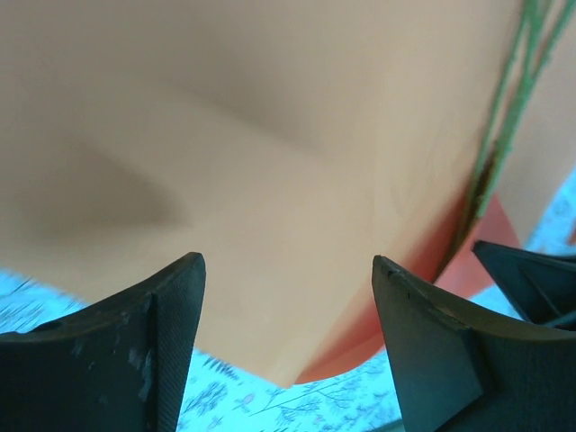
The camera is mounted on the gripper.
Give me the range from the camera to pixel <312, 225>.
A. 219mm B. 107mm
A. 219mm
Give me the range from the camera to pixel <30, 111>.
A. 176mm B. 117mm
B. 117mm
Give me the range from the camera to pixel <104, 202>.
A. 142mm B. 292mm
A. 142mm
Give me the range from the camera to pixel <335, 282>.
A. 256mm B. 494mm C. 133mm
A. 256mm
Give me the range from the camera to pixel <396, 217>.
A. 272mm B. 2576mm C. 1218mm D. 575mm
A. 272mm
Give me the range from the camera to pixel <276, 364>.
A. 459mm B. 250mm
B. 250mm
